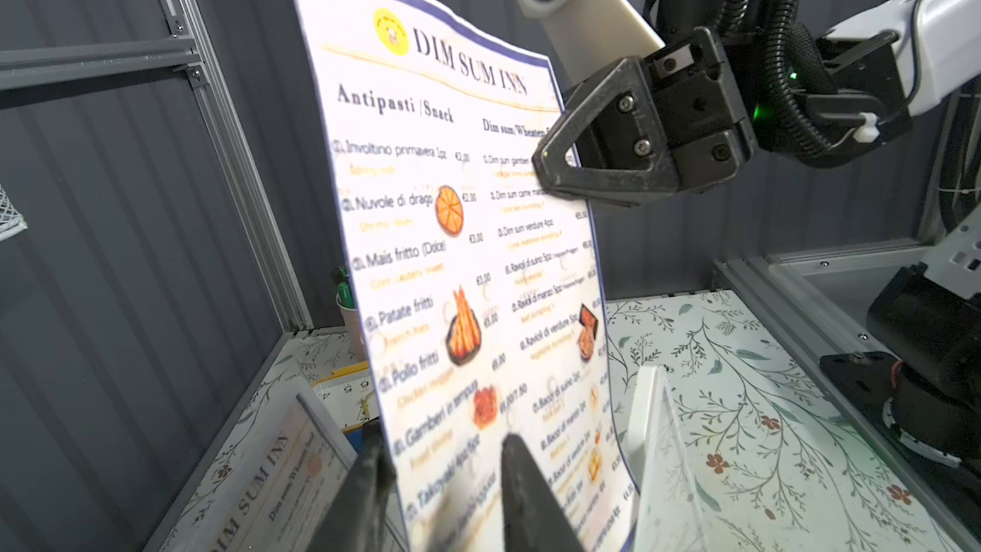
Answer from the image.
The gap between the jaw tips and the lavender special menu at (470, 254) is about 51 millimetres.
